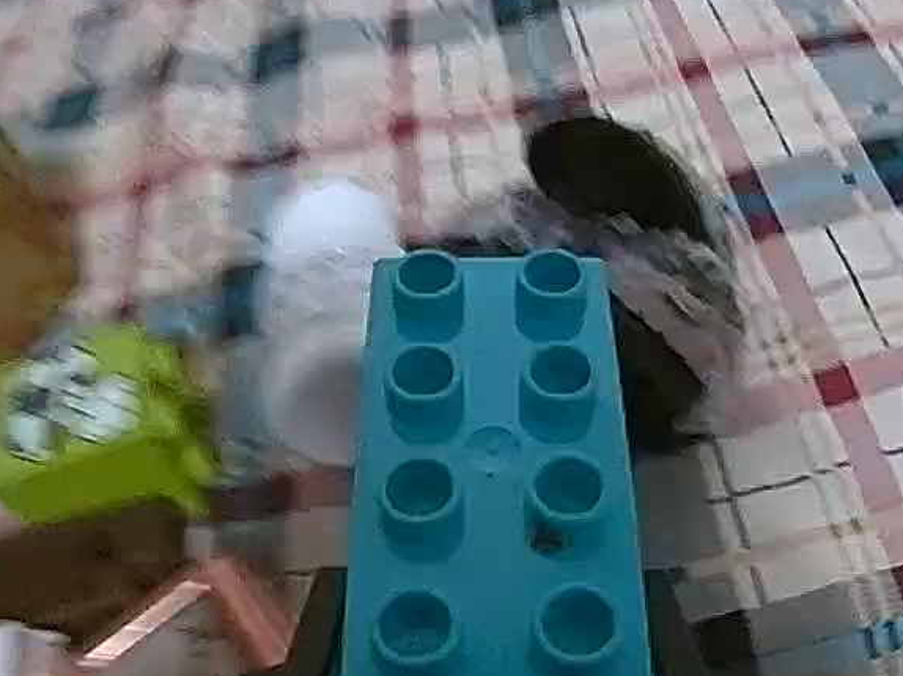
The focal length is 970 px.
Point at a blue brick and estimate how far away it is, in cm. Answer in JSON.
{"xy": [494, 609], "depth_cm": 9.7}
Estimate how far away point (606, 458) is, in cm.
10.7
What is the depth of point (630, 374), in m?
0.175
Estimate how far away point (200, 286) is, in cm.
23.8
